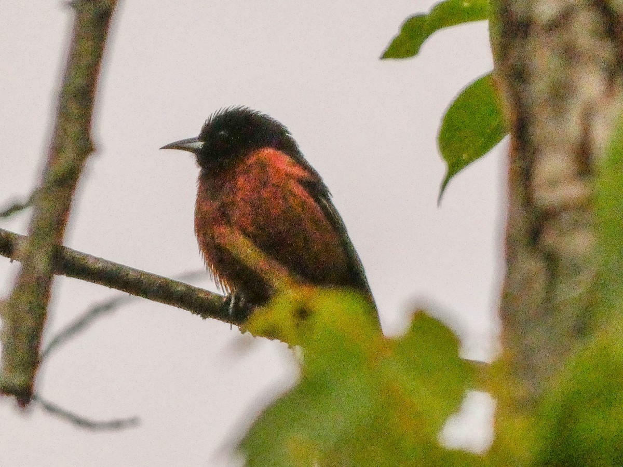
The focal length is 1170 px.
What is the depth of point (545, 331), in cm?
19.8
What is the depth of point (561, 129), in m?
0.205
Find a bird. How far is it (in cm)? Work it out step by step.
Pixel: (265, 208)
Edges: (207, 119), (377, 320)
Size in the image = √((377 − 207)² + (320 − 119)²) = 263 px
Actual size ≈ 9.3 cm
Distance = focal length × actual size / size in the image = 1170 × 9.3 / 263 = 41.4 cm
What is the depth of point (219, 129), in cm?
46.3
